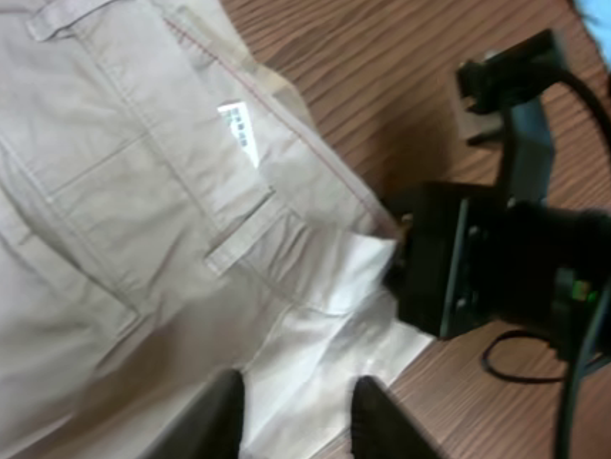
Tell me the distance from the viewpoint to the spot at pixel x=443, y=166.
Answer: 32.0 centimeters
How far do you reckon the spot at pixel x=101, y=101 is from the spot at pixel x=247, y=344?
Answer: 15.4 centimeters
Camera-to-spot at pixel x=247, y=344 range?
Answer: 26.0 centimeters
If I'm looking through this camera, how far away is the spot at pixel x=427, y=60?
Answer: 31.3 centimeters
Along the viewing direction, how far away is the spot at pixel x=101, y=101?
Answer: 24.7 centimeters
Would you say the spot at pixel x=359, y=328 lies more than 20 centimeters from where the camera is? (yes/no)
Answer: Yes
